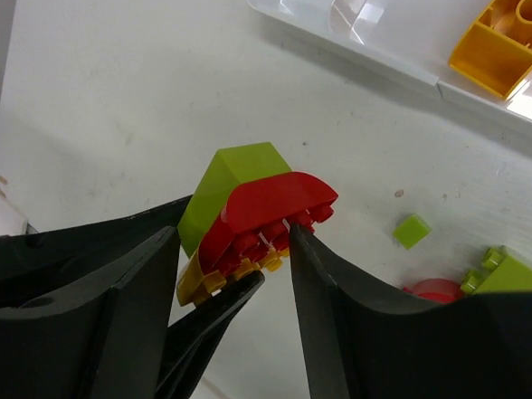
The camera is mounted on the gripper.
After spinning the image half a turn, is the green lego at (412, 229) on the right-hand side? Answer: no
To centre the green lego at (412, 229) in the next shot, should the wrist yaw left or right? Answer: right
